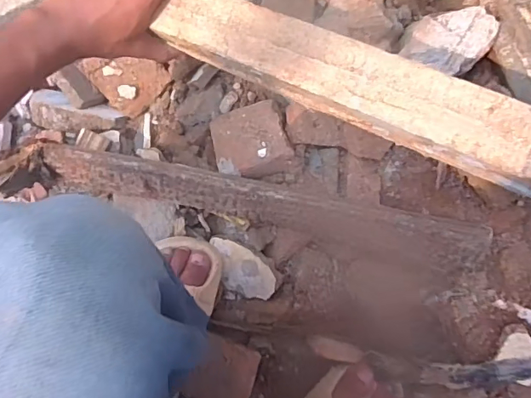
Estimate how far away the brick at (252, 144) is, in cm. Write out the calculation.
Endpoints: (213, 154), (285, 132)
Real size ≈ 9.8 cm
Size in the image = sqrt((285 - 213)^2 + (154 - 132)^2) = 75 px
Focal length ≈ 480 px
Distance from the camera = focal length * real size / size in the image = 480 * 9.8 / 75 = 62.7 cm
